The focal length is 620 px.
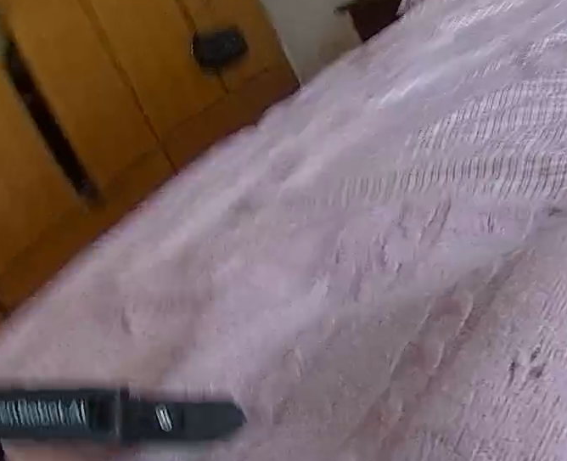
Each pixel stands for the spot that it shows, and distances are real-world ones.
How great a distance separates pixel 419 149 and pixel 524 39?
37.1cm

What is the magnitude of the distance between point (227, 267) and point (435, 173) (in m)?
0.175

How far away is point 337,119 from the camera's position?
2.623 ft

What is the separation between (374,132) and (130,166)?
1.653 meters

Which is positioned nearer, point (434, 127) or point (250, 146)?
point (434, 127)

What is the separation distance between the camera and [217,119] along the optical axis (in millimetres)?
2484

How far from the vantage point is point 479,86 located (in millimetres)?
651

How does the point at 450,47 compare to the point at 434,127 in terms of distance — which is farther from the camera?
the point at 450,47

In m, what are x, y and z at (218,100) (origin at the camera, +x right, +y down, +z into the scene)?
(-0.270, -0.516, 2.496)

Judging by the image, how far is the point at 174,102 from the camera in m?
2.351

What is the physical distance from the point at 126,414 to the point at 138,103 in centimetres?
214.5

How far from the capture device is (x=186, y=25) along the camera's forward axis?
2404mm

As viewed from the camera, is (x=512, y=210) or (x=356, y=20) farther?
(x=356, y=20)

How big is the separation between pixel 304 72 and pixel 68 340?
7.770 feet

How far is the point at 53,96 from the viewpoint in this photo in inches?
78.57

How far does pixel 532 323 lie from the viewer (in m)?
0.158

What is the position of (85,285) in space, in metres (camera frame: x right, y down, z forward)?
(-0.227, 0.055, 0.698)

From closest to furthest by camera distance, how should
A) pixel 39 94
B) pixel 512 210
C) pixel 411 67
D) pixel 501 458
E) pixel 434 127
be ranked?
1. pixel 501 458
2. pixel 512 210
3. pixel 434 127
4. pixel 411 67
5. pixel 39 94

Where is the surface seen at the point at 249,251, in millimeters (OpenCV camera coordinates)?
(-27, 16, 505)

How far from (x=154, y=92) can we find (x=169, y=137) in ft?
0.593

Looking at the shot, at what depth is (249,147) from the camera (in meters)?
0.950

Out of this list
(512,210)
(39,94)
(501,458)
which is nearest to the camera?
(501,458)

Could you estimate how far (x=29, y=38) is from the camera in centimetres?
194.3
